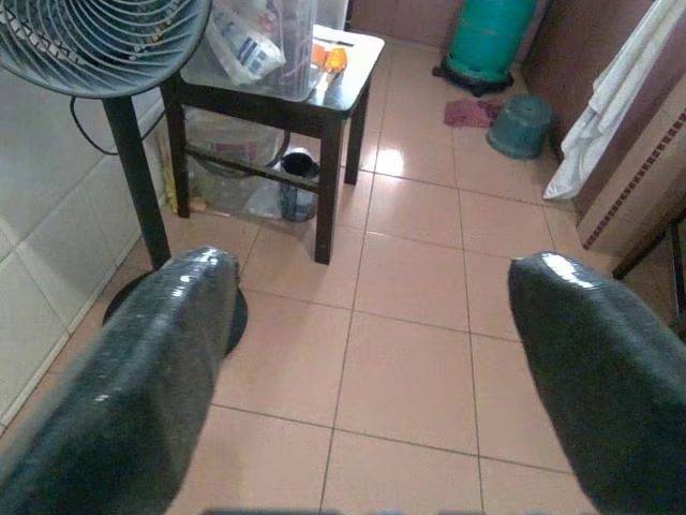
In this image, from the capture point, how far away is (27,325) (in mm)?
745

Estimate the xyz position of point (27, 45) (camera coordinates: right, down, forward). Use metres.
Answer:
(-0.310, -0.204, 0.425)

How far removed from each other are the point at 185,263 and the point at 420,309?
959mm

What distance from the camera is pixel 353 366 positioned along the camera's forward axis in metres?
0.899

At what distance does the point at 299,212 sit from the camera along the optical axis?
1134mm

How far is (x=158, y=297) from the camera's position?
0.071 metres

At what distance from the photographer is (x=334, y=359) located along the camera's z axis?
2.970 ft

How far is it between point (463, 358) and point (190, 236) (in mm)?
713

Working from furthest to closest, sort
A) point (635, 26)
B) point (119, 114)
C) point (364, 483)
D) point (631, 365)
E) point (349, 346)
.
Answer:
point (635, 26)
point (349, 346)
point (364, 483)
point (119, 114)
point (631, 365)

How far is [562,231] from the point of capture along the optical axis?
124.5cm

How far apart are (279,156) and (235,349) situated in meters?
0.491

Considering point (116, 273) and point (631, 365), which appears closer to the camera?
point (631, 365)

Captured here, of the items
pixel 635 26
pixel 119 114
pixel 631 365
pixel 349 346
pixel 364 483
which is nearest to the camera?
pixel 631 365

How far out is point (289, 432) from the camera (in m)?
0.806

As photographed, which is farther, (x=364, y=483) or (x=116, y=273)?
(x=116, y=273)

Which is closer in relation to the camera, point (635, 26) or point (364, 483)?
point (364, 483)

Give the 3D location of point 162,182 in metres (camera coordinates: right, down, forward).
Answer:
(-0.464, -0.181, 1.116)

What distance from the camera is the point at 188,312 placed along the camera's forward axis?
73mm

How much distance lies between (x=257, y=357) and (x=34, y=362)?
0.399 metres

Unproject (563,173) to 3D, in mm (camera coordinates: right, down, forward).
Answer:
(653, -236, 1278)

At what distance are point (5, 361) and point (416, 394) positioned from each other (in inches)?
28.75

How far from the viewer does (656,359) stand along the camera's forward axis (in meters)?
0.061

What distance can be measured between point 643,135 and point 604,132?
105 millimetres
